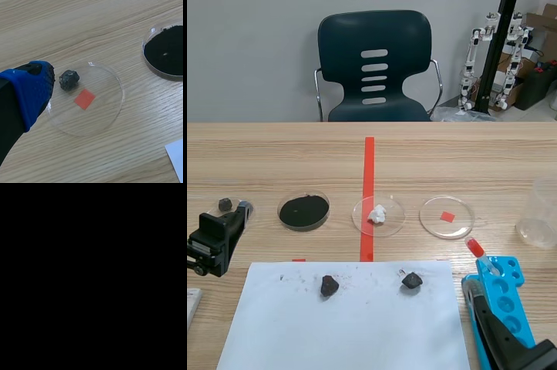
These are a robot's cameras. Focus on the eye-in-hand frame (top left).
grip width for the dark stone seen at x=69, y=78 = 26 millimeters
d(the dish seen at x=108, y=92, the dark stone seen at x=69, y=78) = 48 millimeters
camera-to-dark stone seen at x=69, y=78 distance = 258 millimeters
